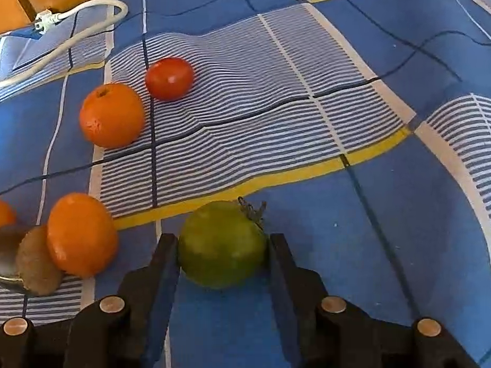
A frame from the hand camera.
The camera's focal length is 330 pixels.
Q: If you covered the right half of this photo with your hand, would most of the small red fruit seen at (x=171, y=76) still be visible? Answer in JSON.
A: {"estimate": "yes"}
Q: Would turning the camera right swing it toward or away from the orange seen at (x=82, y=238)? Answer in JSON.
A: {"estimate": "away from"}
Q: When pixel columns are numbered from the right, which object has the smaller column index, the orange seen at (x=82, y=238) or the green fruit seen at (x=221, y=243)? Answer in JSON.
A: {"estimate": "the green fruit"}
